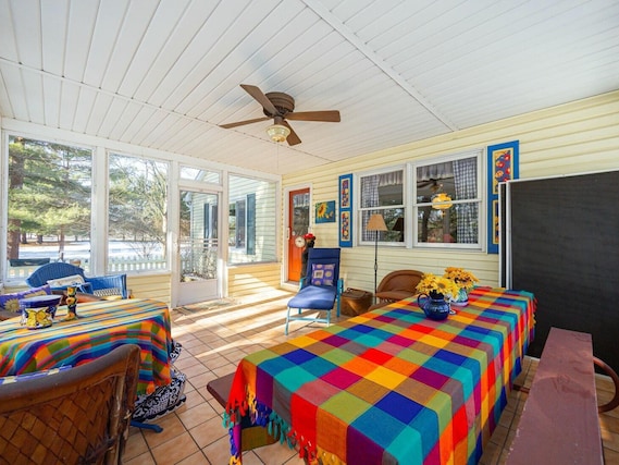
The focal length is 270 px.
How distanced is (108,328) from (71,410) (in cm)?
96

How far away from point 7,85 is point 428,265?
17.0 ft

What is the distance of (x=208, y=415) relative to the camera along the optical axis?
2078mm

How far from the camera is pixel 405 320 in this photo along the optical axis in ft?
5.54

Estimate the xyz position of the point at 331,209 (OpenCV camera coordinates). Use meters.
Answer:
(0.45, -0.45, 5.29)

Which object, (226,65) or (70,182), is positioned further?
(70,182)

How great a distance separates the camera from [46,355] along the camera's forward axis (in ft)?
4.77

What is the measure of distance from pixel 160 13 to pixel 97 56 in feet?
2.85

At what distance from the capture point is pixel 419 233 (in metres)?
4.07

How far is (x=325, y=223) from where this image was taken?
5419 millimetres

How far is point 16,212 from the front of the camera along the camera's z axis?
3.67m

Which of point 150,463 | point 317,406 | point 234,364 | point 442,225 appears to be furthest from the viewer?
point 442,225

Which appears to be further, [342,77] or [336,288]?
[336,288]

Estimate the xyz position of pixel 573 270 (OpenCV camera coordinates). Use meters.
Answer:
(2.62, 0.38, 2.54)

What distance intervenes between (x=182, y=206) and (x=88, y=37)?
3184mm

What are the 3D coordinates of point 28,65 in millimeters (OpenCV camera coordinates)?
(-2416, -1440, 2456)

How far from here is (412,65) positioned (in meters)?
2.27

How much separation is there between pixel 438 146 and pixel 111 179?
16.4 feet

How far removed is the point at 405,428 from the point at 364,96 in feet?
9.39

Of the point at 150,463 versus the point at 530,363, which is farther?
the point at 530,363

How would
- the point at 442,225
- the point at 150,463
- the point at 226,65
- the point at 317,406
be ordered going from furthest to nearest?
1. the point at 442,225
2. the point at 226,65
3. the point at 150,463
4. the point at 317,406

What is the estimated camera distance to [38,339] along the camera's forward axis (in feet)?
4.90

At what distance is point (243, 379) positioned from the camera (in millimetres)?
1154
